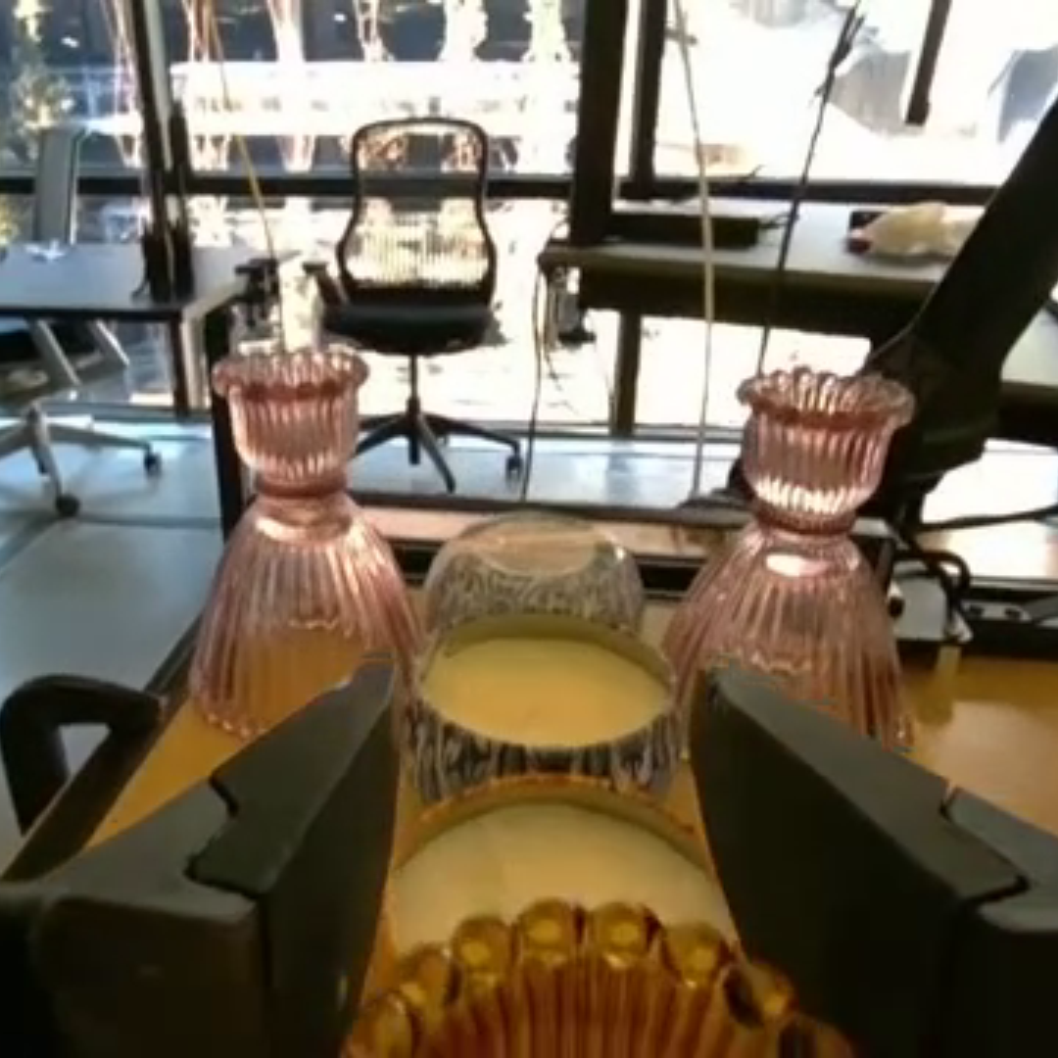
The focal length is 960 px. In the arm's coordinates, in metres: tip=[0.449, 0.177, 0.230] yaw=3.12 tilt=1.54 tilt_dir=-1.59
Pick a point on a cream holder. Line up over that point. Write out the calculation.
Cream holder: pixel (533, 862)
Going straight down, the gripper lands: below the picture
Error right in the picture ≈ 0.002 m
Error up in the picture ≈ 0.037 m
Picture right, in the arm's axes = (cos(yaw), sin(yaw)) = (cos(3.12), sin(3.12)) = (-1.000, 0.022)
Picture up, in the arm's axes = (-sin(yaw), cos(yaw)) = (-0.022, -1.000)
Move = error right × picture right + error up × picture up = 0.002 × (-1.000, 0.022) + 0.037 × (-0.022, -1.000) = (-0.003, -0.037) m
Goal = tip + move = (0.449, 0.177) + (-0.003, -0.037) = (0.446, 0.140) m
Length of the move = √((-0.003)² + (-0.037)²) = 0.037 m
Lined up before moving (within 0.02 m)? 0.037 ≥ 0.02, so no
